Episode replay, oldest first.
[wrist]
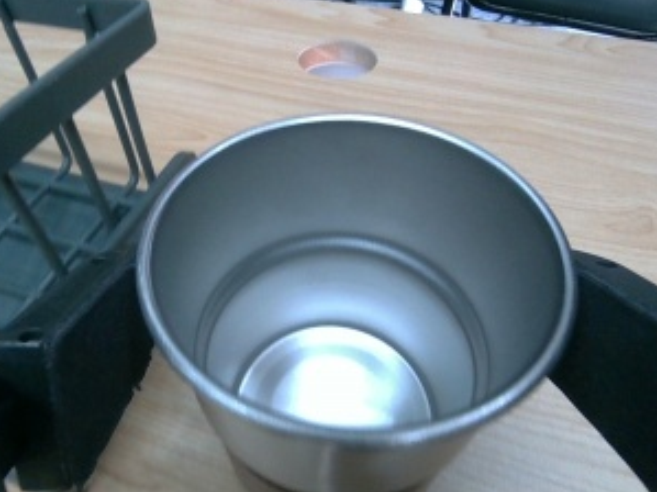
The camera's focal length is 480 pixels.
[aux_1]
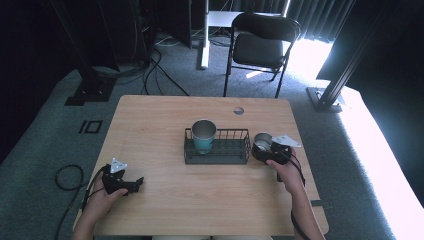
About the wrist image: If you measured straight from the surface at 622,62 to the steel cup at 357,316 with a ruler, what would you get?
~27.5 cm

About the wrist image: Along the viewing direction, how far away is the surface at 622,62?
~30.6 cm

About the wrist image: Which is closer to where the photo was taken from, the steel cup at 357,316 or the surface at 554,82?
The steel cup at 357,316

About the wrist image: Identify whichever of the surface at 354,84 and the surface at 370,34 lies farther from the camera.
The surface at 370,34

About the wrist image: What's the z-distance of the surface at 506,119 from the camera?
~26.2 cm

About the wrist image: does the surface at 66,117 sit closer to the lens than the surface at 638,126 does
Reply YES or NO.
YES

